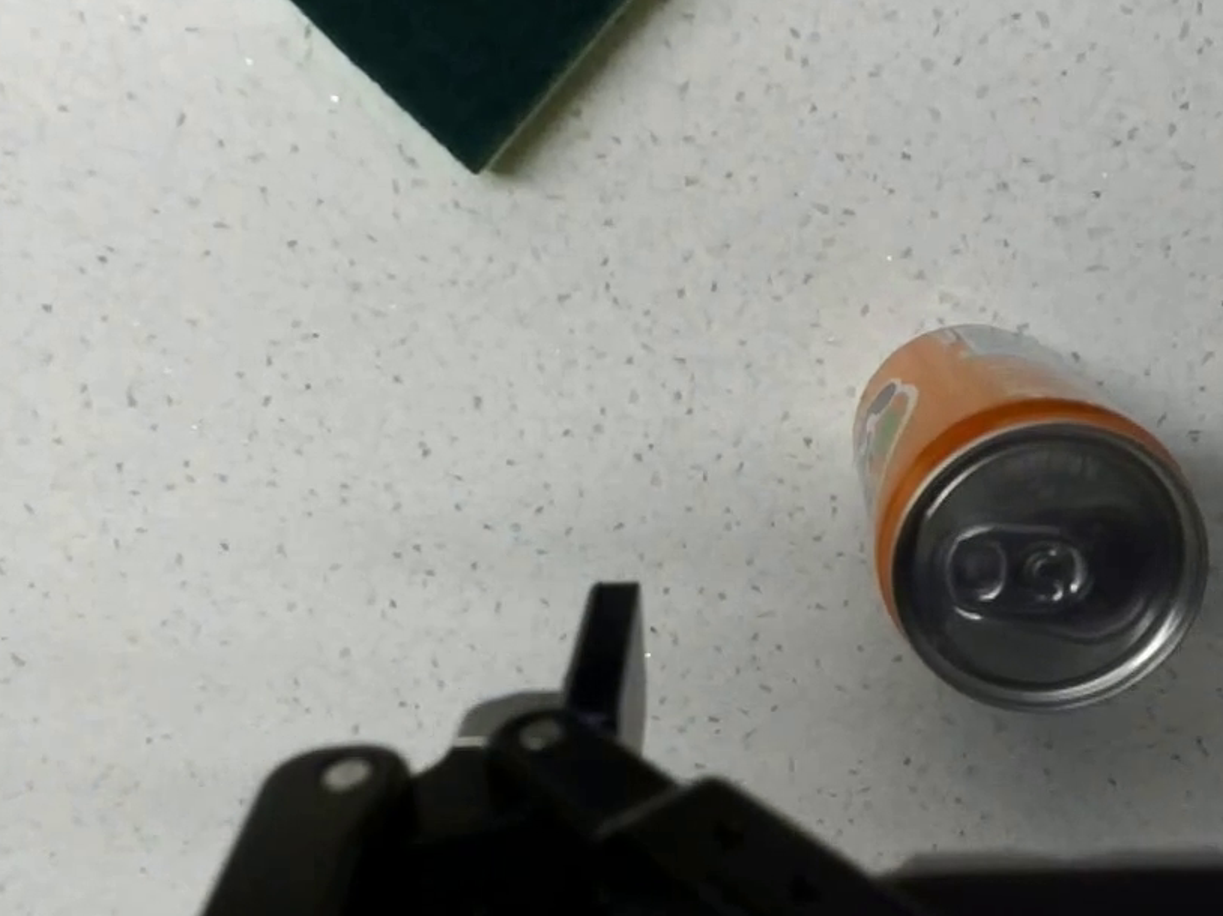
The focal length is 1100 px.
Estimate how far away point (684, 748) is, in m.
0.321
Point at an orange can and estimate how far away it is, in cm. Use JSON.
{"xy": [1026, 494], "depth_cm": 18.6}
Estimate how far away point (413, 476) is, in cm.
30.1
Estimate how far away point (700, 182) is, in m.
0.275
